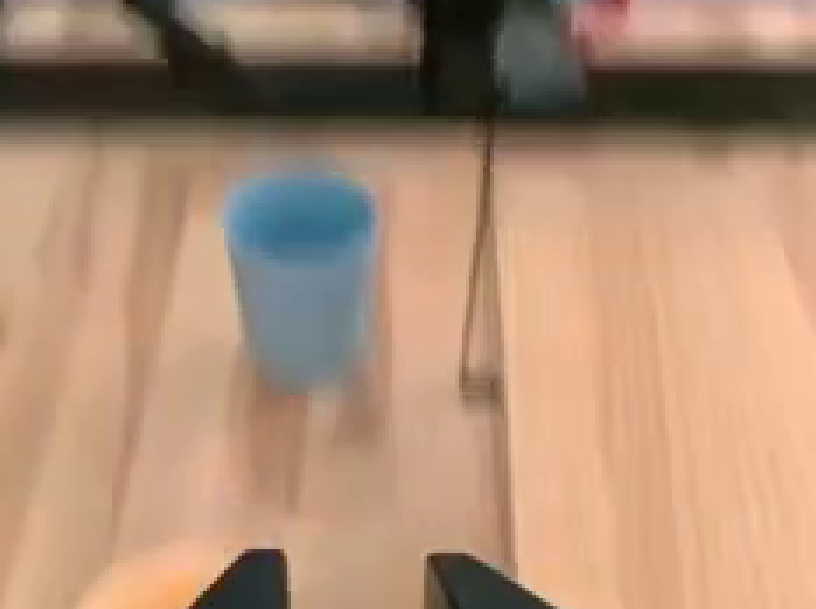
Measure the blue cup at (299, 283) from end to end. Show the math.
Actual size: about 11.1 cm
Edges: (299, 173), (299, 386)
Size in the image = 386 - 173 = 213 px
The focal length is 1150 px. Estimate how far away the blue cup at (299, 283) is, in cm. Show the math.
Distance from the camera = focal length * actual size / size in the image = 1150 * 11.1 / 213 = 59.9 cm
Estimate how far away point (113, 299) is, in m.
0.677
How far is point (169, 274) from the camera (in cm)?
69.0
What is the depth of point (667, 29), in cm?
81.7
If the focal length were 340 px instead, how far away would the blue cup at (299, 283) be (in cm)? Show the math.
Distance from the camera = focal length * actual size / size in the image = 340 * 11.1 / 213 = 17.7 cm
